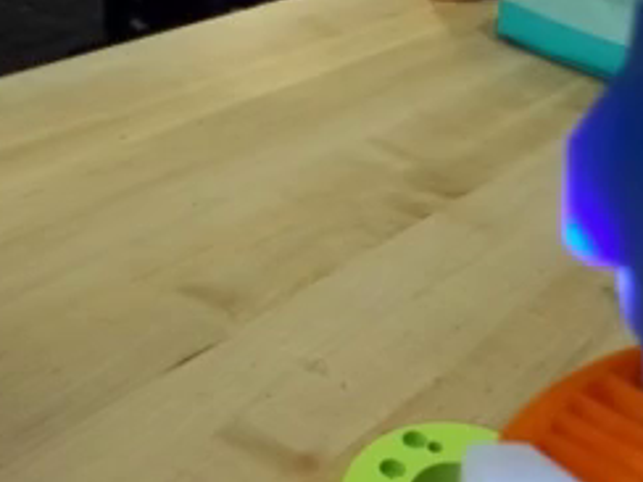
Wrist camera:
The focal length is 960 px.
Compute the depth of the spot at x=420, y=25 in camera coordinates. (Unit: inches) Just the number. 32.0
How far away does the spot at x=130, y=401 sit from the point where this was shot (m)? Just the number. 0.408
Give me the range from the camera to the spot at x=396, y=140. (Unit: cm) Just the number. 62.6
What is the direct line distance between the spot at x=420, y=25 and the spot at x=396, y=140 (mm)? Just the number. 221
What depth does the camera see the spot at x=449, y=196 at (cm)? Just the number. 57.0
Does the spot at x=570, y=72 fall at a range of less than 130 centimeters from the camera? Yes
